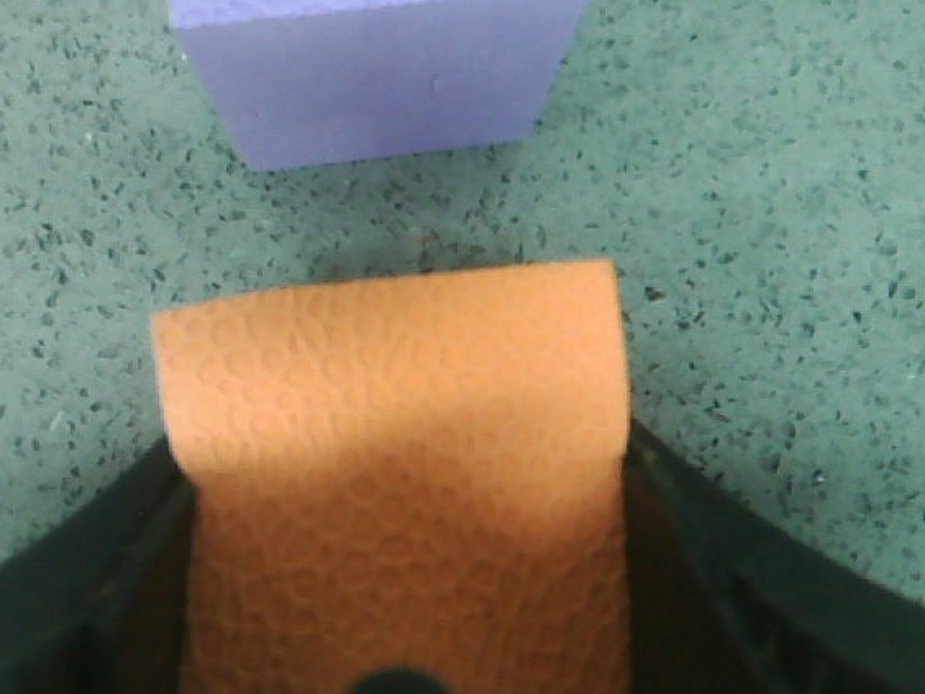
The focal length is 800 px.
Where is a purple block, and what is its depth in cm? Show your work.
Pixel: (340, 41)
Edge pixels: (186, 47), (566, 47)
Size in the image = 566 - 186 = 380 px
Physical size ~ 5.9 cm
Depth = focal length * physical size / size in the image = 800 * 5.9 / 380 = 12.4 cm
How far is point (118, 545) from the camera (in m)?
0.082
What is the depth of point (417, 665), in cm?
9.7
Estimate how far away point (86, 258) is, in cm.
16.8
